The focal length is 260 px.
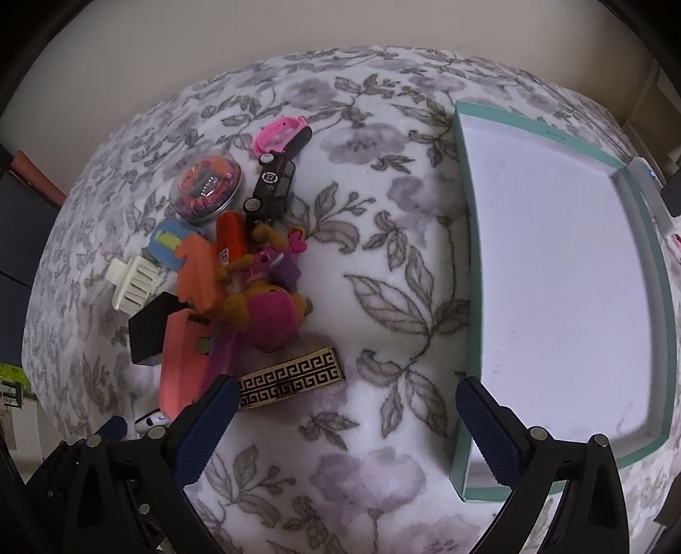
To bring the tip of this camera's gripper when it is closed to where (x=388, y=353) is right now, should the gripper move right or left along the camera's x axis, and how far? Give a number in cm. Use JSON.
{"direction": "right", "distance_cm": 2.4}

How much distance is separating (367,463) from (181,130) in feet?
1.490

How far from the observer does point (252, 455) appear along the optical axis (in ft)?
0.464

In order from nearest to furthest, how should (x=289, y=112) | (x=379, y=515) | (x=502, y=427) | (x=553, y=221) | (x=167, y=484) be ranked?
(x=167, y=484) < (x=502, y=427) < (x=379, y=515) < (x=553, y=221) < (x=289, y=112)

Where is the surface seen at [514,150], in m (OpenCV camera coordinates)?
(0.159, -0.141, 0.178)

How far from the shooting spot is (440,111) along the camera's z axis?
0.671ft

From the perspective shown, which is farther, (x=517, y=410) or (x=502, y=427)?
(x=517, y=410)

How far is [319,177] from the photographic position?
7.68 inches

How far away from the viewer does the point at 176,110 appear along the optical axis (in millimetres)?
309

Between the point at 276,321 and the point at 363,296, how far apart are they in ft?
0.187

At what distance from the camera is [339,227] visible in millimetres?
179

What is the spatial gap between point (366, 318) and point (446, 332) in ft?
0.163

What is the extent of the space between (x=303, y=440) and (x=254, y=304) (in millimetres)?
86

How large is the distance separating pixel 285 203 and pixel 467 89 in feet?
0.885

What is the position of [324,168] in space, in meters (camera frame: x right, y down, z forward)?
(-0.017, -0.110, 0.198)

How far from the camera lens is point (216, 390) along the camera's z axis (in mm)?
88

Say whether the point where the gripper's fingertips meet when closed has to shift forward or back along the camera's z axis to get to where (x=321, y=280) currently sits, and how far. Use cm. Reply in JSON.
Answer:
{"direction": "forward", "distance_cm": 4.0}

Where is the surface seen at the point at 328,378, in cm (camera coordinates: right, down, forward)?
(-0.9, 4.2, 13.7)

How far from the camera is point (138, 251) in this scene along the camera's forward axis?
0.209m

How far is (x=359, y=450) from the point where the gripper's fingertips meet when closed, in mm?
52

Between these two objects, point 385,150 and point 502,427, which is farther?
point 385,150

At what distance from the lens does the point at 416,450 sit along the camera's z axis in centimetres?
13.1

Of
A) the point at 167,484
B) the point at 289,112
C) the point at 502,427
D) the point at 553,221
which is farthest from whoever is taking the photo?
the point at 289,112

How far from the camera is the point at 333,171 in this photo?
19.5 cm

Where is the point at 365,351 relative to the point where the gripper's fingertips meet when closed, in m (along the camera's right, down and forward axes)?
(0.011, -0.006, 0.023)

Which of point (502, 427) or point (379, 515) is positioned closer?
point (502, 427)

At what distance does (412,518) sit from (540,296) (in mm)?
167
